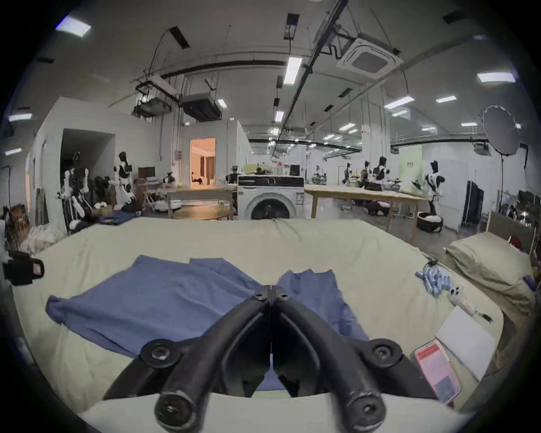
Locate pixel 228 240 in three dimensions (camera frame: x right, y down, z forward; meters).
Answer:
(-0.176, 0.103, 0.660)

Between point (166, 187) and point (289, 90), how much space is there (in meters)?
7.736

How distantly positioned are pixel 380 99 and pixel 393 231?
20.055ft

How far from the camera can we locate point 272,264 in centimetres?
49.0

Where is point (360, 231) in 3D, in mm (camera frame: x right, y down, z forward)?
(492, 84, 789)

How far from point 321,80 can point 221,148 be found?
521.7cm

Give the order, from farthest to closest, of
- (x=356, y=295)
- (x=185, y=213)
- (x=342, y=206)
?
(x=342, y=206) > (x=185, y=213) > (x=356, y=295)

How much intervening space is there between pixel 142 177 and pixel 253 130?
627.7 centimetres

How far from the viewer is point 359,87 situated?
4.797 metres

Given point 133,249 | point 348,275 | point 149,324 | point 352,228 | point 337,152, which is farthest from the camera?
point 337,152

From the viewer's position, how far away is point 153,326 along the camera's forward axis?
0.208m

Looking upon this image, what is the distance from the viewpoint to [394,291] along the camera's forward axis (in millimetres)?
320

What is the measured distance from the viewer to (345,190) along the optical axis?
145.9 centimetres

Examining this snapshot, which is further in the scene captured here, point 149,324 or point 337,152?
point 337,152

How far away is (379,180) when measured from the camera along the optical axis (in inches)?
136.33

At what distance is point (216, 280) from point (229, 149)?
6256 millimetres

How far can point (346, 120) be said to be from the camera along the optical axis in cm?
700.2

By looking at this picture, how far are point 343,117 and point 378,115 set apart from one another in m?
2.534

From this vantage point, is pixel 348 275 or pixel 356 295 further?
pixel 348 275

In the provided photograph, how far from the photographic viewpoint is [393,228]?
8.566ft

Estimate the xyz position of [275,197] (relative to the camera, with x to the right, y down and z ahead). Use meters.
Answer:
(0.046, -0.167, 1.368)

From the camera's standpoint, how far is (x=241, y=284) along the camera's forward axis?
367 millimetres
